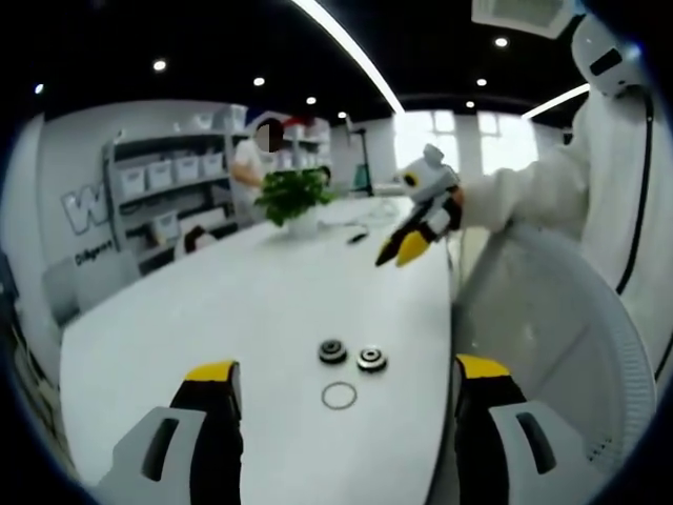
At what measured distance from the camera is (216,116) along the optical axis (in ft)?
6.881

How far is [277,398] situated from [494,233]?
0.440 m

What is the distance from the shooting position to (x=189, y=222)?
2.089m

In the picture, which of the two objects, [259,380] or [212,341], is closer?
[259,380]

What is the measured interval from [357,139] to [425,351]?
5.456m

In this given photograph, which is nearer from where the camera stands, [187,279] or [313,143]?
[187,279]

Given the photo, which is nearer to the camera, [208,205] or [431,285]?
[431,285]

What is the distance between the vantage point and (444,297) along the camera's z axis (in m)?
0.425

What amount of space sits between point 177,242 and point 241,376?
87.03 inches

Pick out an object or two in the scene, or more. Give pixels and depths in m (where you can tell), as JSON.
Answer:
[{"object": "ring", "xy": [339, 396]}, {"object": "wheels", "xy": [333, 352], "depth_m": 0.300}]

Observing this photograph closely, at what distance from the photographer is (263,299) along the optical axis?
50.3 centimetres

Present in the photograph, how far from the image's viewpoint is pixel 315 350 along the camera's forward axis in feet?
1.086

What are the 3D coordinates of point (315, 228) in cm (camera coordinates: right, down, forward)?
(-11.9, -13.7, 101.9)

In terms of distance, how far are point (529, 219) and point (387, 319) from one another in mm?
304

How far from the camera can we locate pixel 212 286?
592 millimetres

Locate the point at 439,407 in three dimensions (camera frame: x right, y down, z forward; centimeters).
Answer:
(11.6, 17.7, 20.6)

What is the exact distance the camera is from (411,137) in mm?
4556

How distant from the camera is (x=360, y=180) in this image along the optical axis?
7.133 feet
